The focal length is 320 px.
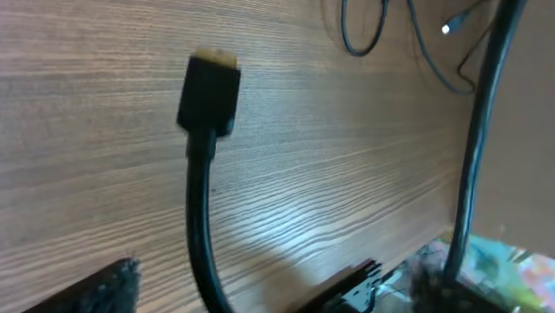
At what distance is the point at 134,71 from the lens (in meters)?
0.27

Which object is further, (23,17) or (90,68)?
(90,68)

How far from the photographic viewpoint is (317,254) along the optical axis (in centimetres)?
48.1

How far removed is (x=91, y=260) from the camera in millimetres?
274

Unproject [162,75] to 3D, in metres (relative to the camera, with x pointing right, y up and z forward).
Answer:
(-0.101, 0.071, 0.284)

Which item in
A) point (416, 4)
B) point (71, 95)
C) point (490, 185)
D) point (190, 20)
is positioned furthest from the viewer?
point (490, 185)

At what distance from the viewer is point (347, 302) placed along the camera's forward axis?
1.680 feet

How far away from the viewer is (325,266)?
19.83 inches

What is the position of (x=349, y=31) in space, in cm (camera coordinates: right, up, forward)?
(9.7, 16.7, 43.2)

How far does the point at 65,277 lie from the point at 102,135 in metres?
0.12

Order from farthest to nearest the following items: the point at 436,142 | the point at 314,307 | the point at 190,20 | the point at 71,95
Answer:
the point at 436,142, the point at 314,307, the point at 190,20, the point at 71,95

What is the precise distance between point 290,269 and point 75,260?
0.27m

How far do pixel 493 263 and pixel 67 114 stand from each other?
245.2 cm

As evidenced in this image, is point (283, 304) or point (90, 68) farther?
point (283, 304)

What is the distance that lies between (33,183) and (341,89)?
0.36 meters

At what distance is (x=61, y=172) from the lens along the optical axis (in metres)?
0.25

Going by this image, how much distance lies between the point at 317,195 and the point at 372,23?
25.8 centimetres

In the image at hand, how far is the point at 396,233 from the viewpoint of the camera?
25.11 inches

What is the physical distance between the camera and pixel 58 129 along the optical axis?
242mm

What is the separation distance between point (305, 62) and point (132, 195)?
24.4 centimetres

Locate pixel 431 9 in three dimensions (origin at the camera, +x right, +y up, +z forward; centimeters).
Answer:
(26.8, 25.5, 55.7)

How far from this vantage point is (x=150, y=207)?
300 mm

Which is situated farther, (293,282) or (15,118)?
(293,282)
